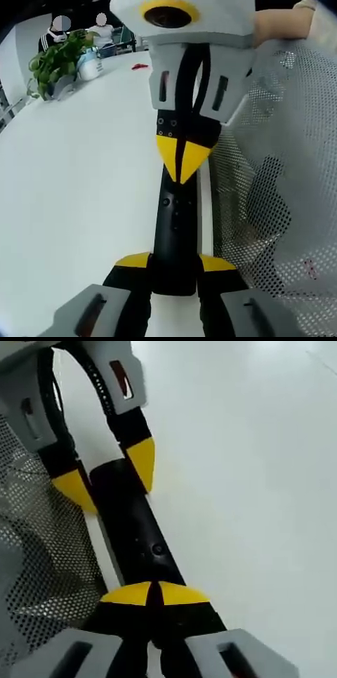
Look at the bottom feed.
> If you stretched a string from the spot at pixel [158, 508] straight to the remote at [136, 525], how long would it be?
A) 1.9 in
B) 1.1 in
B
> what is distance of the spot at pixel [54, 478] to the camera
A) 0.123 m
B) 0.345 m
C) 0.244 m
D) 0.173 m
A
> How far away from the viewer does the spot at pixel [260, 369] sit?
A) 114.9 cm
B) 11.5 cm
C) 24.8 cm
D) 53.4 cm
C
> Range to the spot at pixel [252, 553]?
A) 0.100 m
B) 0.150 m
B
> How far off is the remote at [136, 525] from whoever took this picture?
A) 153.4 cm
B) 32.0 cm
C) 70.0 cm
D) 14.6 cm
D
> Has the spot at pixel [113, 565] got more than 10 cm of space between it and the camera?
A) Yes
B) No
A
